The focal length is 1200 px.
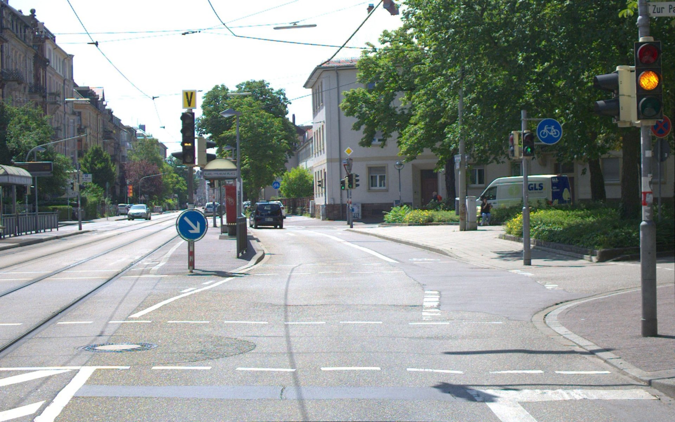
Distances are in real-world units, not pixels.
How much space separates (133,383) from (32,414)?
5.40 feet

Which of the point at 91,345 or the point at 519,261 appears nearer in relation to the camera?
the point at 91,345

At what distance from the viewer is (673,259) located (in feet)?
96.6

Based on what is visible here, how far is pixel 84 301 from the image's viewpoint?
19231 mm

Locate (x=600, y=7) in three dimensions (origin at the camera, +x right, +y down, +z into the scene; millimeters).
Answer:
(6522, -4852, 29562)

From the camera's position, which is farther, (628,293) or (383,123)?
(383,123)

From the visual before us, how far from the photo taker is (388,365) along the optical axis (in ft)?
36.7

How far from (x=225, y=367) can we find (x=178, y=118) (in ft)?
48.8

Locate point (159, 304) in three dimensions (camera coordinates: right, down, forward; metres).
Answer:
(-2.67, 1.47, 18.30)

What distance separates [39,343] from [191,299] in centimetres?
622

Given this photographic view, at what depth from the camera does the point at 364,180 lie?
67.6m

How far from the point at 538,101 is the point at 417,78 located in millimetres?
38461

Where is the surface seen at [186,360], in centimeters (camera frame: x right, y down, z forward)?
(-141, 145, 1144)

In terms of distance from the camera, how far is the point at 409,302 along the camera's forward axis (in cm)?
1874

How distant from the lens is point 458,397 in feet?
31.0

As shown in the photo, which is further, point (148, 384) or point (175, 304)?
point (175, 304)

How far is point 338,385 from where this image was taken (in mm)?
9997

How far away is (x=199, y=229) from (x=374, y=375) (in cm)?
1422

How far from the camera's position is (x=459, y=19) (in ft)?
109

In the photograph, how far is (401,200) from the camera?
262ft

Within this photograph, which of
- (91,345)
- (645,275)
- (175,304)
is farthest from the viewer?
(645,275)

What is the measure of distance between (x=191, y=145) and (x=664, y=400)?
1680 cm

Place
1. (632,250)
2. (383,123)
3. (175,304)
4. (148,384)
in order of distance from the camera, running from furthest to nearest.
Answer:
(383,123) > (632,250) > (175,304) > (148,384)
